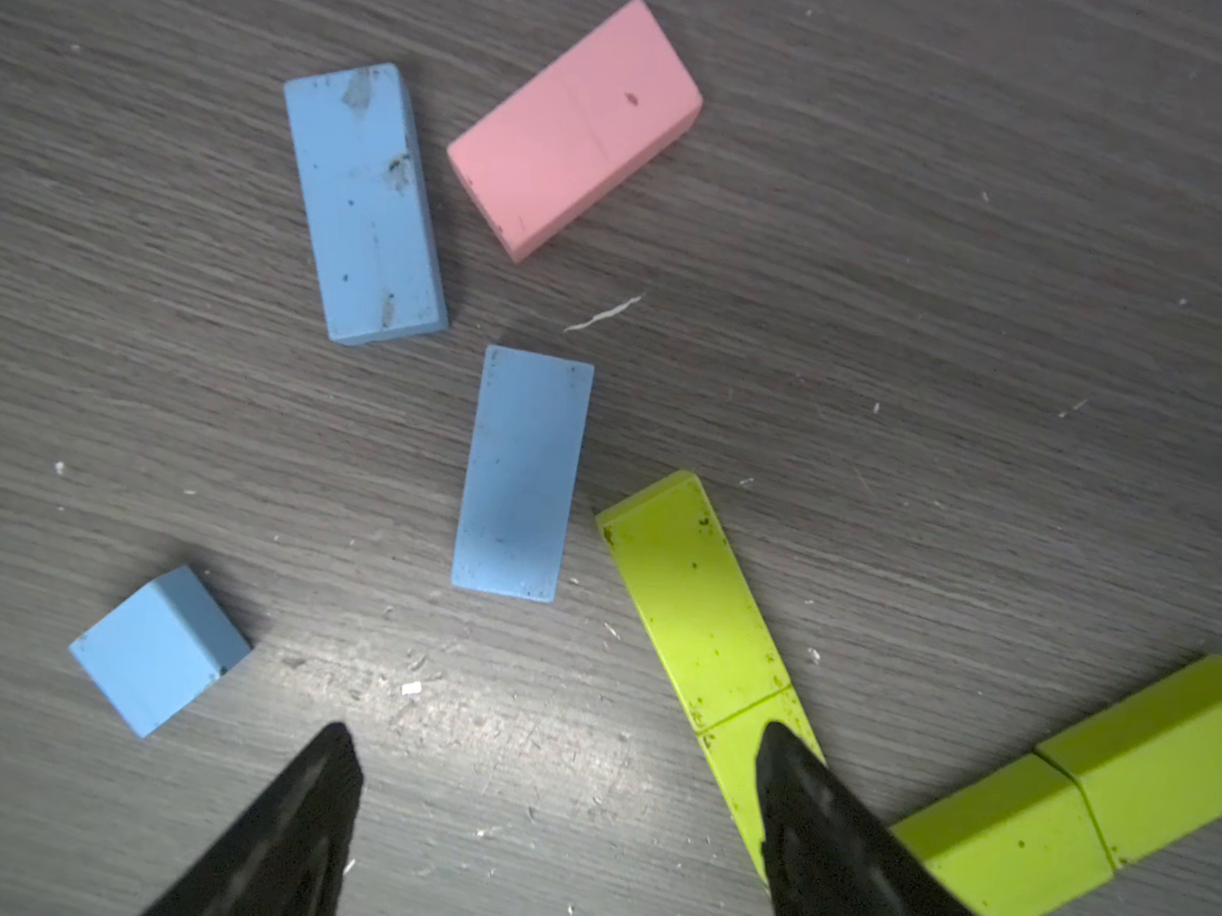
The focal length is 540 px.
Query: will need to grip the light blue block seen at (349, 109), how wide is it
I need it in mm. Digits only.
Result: 29
